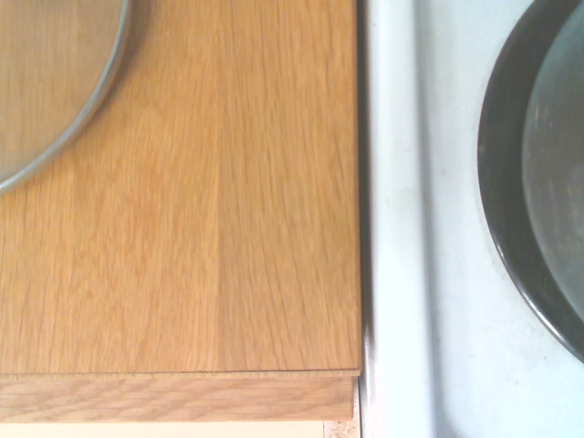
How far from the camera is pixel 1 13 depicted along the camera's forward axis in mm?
207

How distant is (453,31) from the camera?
20.9 centimetres

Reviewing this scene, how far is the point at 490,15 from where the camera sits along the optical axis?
21.0 cm

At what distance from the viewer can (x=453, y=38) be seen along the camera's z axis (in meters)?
0.209
